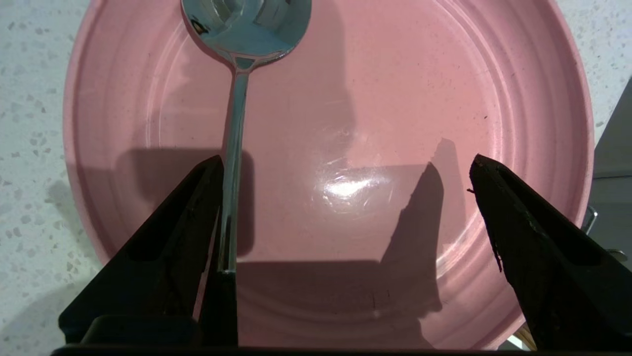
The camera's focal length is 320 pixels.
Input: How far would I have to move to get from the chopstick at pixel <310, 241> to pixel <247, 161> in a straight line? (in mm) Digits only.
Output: not in this picture
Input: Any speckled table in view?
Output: yep
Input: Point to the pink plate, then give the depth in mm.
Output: <419, 89>, 141 mm
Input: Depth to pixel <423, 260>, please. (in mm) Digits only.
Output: 139
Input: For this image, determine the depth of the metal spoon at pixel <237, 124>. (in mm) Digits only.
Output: 127
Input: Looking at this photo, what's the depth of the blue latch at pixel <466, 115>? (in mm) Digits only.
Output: not in the image
